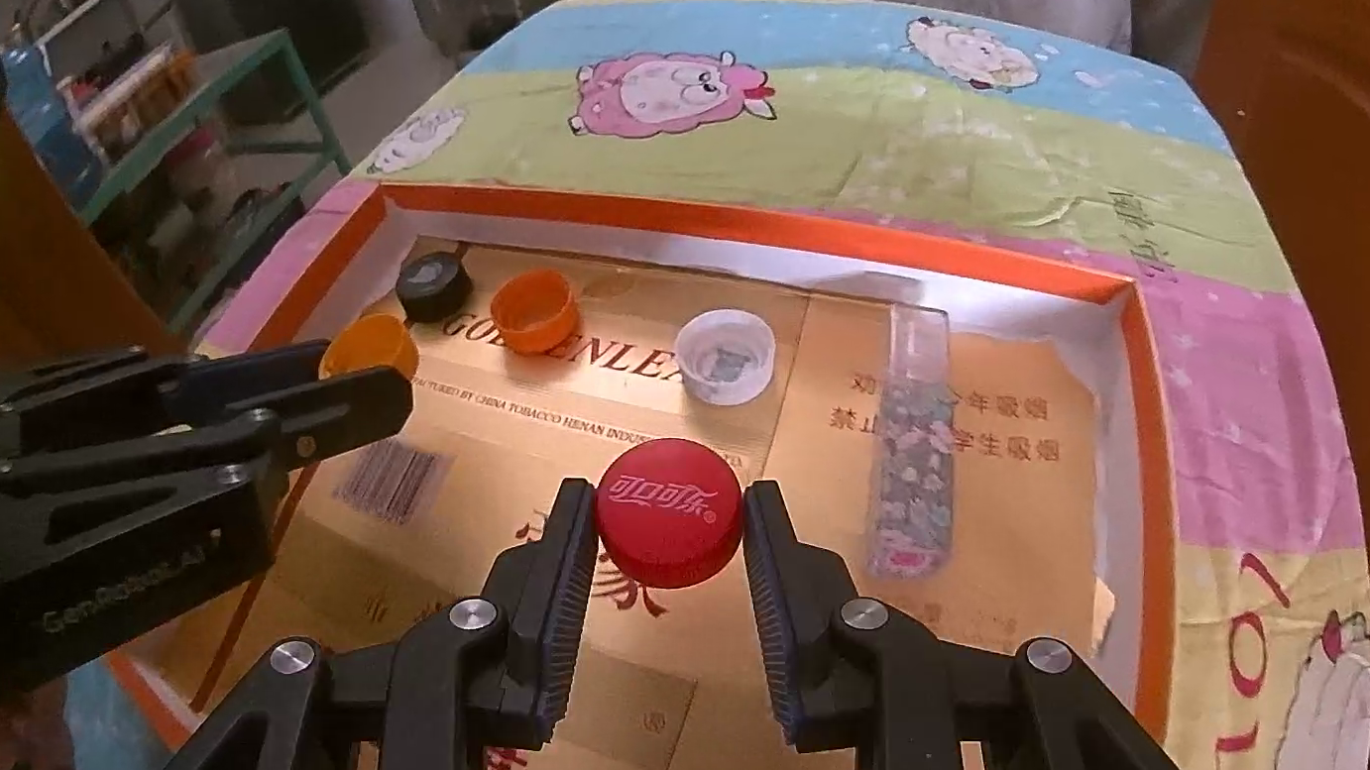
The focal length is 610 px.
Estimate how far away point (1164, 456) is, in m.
0.121
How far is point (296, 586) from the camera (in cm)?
16.0
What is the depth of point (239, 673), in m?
0.140
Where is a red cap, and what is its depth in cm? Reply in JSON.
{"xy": [669, 510], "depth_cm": 11.5}
